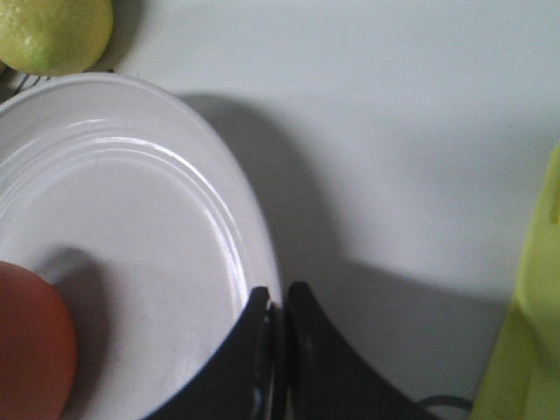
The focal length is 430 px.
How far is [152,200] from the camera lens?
163 mm

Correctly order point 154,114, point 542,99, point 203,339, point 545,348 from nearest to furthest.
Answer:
point 545,348, point 542,99, point 203,339, point 154,114

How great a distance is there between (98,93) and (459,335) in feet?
0.509

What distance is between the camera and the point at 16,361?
129 mm

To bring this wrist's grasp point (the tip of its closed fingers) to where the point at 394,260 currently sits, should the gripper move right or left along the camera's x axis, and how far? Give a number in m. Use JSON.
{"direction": "right", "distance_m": 0.033}

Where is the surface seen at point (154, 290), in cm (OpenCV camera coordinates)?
(-4.6, 3.2, 15.5)

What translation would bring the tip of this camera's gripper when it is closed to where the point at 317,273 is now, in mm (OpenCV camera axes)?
(10, -8, 21)

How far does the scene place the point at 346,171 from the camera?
0.146m

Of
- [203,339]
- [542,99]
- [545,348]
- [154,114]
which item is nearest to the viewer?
[545,348]

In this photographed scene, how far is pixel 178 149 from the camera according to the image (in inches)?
6.37

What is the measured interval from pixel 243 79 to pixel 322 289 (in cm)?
9.6

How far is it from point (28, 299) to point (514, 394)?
14.3 centimetres

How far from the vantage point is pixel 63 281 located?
0.167 meters

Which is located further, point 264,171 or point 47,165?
point 47,165

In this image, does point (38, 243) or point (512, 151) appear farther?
point (38, 243)

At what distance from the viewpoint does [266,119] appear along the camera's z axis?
0.555 ft

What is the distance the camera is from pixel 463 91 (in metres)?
0.135

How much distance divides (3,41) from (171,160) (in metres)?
0.119

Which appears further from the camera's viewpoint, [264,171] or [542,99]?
[264,171]

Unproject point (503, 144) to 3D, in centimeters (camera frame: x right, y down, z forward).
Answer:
(6.3, -1.6, 12.3)

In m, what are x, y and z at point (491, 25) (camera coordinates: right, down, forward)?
(0.067, -0.056, 0.138)

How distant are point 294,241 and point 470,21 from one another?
93 millimetres

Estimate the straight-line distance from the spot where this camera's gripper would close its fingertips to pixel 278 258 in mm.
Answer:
32

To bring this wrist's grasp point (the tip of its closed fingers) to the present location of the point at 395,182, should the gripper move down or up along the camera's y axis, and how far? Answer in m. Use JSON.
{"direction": "up", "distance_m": 0.038}

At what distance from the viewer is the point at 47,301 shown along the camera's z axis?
0.149 meters

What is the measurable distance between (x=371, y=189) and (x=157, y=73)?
0.409 ft

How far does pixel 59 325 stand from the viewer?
15.1 centimetres
